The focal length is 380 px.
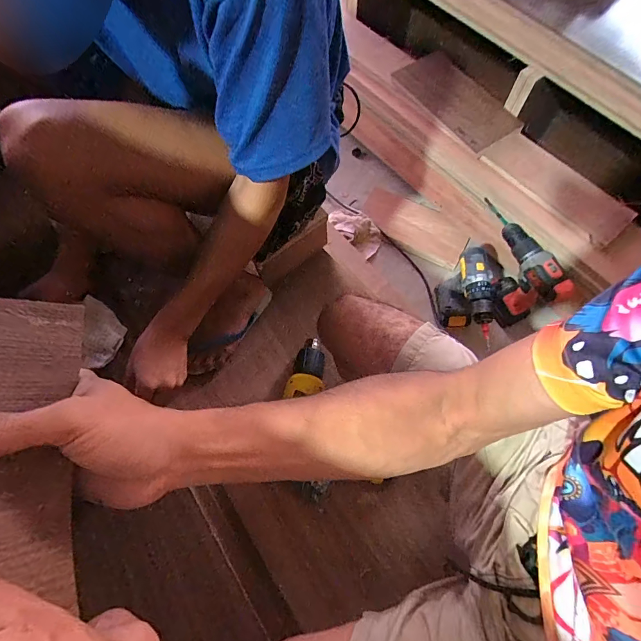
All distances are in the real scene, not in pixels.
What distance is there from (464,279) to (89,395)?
0.723m

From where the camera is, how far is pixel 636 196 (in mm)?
762

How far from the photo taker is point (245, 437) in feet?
0.907

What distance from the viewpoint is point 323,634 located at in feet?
1.619

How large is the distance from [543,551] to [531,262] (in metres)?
0.582

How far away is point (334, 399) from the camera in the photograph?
12.21 inches

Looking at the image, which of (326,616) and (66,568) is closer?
(66,568)

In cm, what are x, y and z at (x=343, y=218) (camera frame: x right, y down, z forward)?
(6.4, -28.9, 105.7)

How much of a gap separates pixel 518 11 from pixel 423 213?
17.80 inches

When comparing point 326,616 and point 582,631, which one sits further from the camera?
point 326,616

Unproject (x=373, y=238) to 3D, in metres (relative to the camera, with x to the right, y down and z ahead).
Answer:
(0.147, -0.227, 1.039)

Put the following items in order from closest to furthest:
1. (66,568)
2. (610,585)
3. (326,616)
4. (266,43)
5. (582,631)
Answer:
(66,568) → (610,585) → (582,631) → (266,43) → (326,616)

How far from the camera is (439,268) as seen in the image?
1002 mm

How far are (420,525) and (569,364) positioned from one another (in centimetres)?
57.8

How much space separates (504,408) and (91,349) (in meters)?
0.686

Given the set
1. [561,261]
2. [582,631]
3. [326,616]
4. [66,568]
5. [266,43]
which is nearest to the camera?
[66,568]

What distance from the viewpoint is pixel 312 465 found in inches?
11.58

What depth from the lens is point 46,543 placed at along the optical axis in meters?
0.226

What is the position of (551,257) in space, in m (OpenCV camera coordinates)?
(0.469, -0.129, 0.762)

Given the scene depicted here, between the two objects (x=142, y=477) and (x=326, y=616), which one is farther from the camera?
(x=326, y=616)

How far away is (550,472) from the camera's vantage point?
0.411 metres

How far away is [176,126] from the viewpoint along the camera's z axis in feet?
1.657

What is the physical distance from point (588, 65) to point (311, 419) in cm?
84.9
